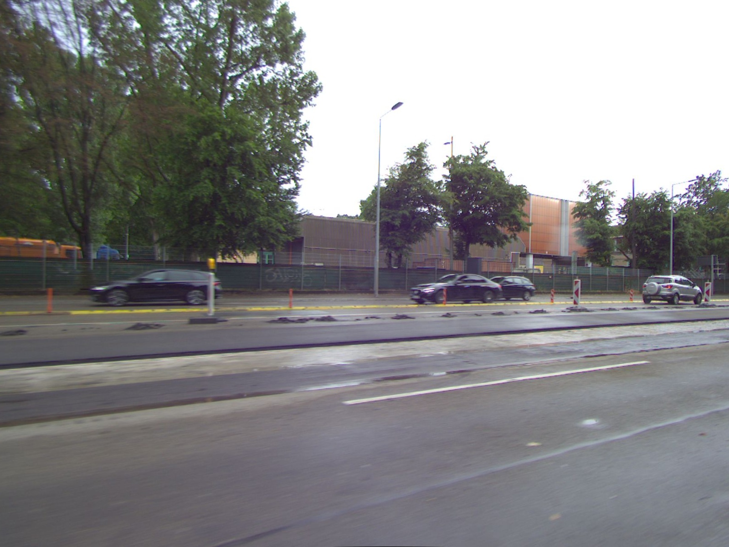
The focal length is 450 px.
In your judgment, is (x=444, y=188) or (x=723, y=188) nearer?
(x=444, y=188)

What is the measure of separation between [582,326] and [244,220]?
56.3ft

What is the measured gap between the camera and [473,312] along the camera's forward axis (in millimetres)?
14501

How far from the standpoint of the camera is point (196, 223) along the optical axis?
23432 millimetres

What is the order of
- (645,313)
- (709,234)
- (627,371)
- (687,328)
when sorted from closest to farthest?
(627,371) < (687,328) < (645,313) < (709,234)

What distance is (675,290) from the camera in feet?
83.7

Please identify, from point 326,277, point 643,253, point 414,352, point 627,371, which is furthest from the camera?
point 643,253

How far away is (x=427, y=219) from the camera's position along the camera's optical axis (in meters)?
31.1

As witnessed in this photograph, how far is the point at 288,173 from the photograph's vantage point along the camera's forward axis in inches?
1062

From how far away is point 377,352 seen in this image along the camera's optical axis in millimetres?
8056

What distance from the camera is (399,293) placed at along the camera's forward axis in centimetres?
2610

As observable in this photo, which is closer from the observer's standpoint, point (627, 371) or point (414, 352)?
point (627, 371)

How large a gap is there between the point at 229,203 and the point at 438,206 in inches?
564

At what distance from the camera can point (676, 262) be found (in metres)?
48.2

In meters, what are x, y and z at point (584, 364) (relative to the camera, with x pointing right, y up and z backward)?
(3.56, -1.42, -7.04)

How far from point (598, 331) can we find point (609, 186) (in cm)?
3976

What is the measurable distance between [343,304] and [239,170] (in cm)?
1182

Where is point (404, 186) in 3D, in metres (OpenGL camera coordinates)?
(2.69, 5.49, -29.41)

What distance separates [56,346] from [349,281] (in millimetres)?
21742

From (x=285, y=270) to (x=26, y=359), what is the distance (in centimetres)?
2028

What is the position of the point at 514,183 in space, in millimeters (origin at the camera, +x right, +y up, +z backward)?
(10557, 6085, -31036)

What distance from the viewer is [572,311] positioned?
15359 mm

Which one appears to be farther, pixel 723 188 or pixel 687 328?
pixel 723 188
